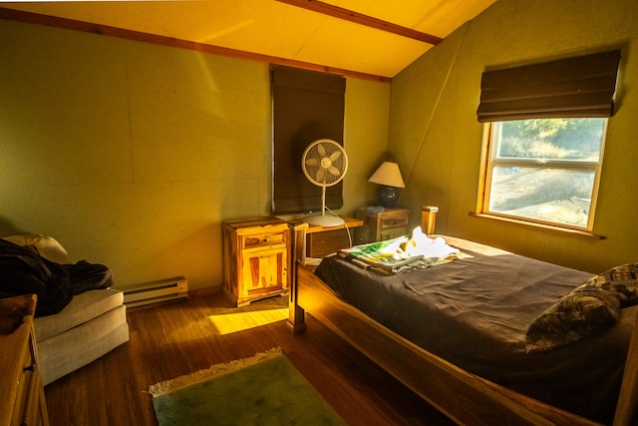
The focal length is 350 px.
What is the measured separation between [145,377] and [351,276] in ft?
4.42

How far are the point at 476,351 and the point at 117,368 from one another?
2.03m

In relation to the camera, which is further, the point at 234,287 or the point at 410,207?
the point at 410,207

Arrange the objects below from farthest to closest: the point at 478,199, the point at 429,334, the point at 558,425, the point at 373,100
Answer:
the point at 373,100, the point at 478,199, the point at 429,334, the point at 558,425

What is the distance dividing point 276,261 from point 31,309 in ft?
6.73

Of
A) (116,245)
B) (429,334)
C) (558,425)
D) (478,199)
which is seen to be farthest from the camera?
(478,199)

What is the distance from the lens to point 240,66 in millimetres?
3078

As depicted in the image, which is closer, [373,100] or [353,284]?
[353,284]

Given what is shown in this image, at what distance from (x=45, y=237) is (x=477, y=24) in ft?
12.5

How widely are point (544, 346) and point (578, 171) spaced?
1975 millimetres

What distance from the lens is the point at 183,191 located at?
117 inches

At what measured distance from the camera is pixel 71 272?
2.28 metres

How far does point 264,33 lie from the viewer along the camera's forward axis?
289 cm

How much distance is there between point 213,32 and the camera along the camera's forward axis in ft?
9.02

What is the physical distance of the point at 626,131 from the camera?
2.39 metres

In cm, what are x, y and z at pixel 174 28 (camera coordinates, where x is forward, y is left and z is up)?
(263, 108, 138)

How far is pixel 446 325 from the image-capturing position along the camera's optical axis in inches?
61.9

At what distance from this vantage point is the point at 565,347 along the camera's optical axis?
48.7 inches

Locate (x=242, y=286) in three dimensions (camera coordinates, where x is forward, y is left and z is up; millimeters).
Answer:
(2986, 647, -626)

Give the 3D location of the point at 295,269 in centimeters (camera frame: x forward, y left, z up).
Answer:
(249, 17, -40)

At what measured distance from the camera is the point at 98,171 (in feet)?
8.60

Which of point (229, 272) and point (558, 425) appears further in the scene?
point (229, 272)

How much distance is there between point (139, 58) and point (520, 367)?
305 cm
